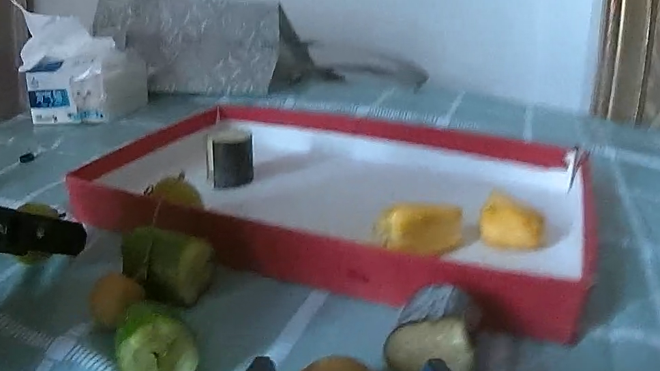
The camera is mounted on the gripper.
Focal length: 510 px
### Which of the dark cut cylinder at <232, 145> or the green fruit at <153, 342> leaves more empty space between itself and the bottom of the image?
the dark cut cylinder

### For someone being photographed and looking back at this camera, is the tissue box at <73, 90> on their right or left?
right

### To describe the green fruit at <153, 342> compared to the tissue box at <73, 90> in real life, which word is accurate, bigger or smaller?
smaller

